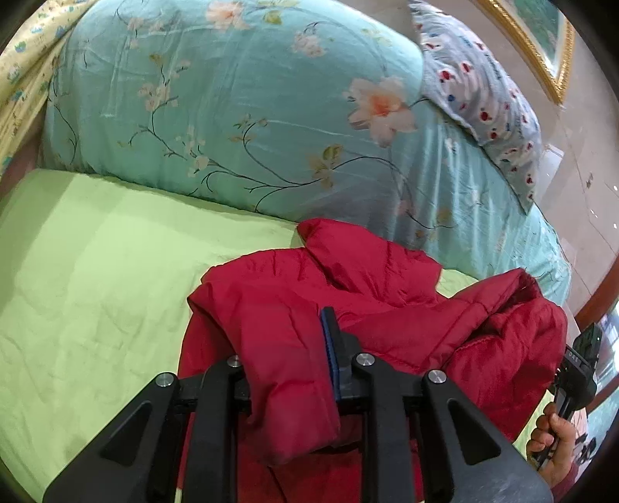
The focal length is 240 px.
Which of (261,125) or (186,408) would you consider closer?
(186,408)

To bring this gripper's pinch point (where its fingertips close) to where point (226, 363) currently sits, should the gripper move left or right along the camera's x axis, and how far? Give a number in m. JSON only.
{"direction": "left", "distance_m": 0.027}

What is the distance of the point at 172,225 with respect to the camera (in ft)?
1.00

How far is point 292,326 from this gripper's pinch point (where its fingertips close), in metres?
0.03

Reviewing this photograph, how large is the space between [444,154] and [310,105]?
248 millimetres

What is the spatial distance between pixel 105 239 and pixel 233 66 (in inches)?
10.96

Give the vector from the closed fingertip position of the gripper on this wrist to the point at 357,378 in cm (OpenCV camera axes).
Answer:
(2.2, 1.0, -5.4)

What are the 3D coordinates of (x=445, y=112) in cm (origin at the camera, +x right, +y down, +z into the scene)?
(23.8, -22.9, 28.2)

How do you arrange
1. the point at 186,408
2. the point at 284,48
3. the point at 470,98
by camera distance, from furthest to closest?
the point at 470,98, the point at 284,48, the point at 186,408

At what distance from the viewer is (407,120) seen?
0.28m

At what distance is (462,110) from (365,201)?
0.26 metres

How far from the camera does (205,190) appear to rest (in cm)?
34.5

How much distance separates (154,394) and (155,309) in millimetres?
210

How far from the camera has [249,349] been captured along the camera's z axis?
0.265 feet

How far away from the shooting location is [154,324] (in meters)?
0.22

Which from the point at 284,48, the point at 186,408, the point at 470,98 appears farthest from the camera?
the point at 470,98

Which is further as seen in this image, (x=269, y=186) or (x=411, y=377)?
(x=269, y=186)

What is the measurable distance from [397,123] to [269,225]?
0.827ft

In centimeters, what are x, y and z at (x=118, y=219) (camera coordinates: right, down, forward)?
(-25.6, -4.8, 26.9)

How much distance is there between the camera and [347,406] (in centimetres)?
6.9

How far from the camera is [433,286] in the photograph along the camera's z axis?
14.89 inches

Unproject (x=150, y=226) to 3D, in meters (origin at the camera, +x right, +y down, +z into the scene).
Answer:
(-0.206, -0.038, 0.287)

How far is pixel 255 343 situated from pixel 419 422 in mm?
68

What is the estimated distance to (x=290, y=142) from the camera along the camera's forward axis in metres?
0.30

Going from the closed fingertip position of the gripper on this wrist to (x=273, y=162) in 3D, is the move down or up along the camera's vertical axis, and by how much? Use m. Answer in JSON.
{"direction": "up", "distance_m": 0.162}

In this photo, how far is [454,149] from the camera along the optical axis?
33.7cm

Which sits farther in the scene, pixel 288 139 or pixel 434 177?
pixel 434 177
